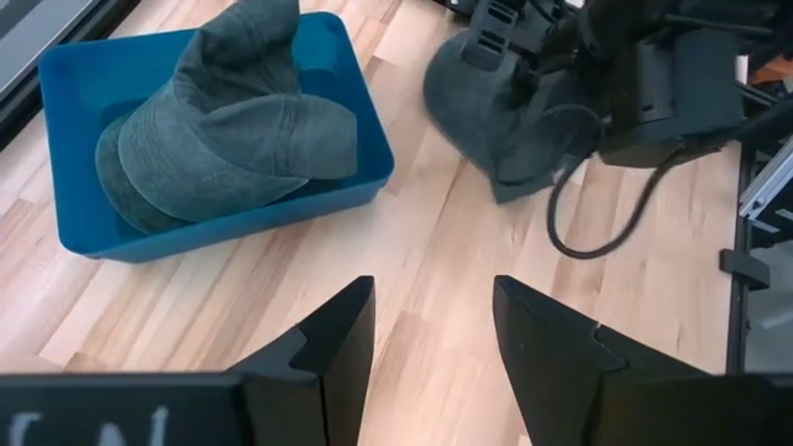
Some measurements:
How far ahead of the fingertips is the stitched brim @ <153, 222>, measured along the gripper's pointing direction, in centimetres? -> 22 centimetres
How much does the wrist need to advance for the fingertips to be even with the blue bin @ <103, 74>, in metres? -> 0.28 metres
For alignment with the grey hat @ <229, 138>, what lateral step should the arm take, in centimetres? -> 14 centimetres to the left
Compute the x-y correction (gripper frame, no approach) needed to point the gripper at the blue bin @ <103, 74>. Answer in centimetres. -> 27 centimetres to the left and 6 centimetres up
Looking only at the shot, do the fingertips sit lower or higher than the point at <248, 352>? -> higher
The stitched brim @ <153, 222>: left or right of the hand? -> left
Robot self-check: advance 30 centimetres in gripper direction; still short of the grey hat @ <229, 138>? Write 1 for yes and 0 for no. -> 0
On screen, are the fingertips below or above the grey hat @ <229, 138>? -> below
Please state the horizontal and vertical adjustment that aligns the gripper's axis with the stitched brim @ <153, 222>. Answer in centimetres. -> 22 centimetres to the left and 6 centimetres down
